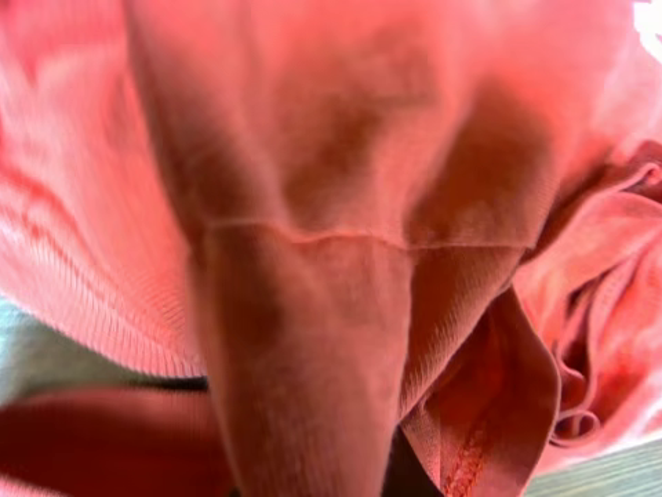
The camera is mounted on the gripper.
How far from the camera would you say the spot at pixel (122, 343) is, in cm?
13 centimeters
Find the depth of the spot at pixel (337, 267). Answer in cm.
15 centimeters
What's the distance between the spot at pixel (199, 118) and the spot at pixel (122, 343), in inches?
3 inches
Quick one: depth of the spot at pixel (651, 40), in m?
0.18 meters
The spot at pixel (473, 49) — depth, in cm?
15 centimeters
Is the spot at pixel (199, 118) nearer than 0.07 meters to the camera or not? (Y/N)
N
